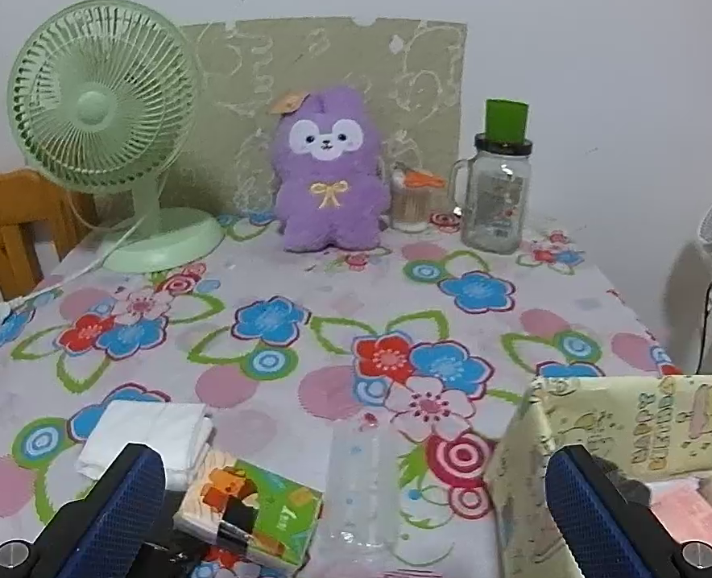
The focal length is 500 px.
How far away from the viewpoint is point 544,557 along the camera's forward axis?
0.18m

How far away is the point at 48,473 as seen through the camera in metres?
0.29

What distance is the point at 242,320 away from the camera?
0.48 meters

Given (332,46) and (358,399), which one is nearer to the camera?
(358,399)

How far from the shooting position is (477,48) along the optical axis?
62.4cm

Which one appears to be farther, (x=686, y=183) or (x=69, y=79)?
(x=686, y=183)

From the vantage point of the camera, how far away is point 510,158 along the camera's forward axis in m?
0.56

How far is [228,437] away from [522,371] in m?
0.25

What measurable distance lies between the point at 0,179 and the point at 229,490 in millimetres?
697

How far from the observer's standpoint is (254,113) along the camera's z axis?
66.4 cm

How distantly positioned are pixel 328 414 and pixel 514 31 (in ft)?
1.88

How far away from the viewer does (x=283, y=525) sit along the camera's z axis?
24.8cm

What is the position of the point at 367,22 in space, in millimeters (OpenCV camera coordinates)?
(16, -362, 606)

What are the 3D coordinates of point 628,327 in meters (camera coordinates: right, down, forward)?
(0.288, 0.038, 0.467)

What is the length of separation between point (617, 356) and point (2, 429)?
1.827 feet

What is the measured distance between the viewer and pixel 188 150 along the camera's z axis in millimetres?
684

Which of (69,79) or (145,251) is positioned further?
(145,251)

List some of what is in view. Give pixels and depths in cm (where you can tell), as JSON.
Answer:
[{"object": "pack", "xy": [258, 506], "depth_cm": 25.0}, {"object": "clear packet", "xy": [362, 494]}, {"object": "cloth", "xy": [149, 434]}, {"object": "bin", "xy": [664, 422], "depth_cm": 25.0}]
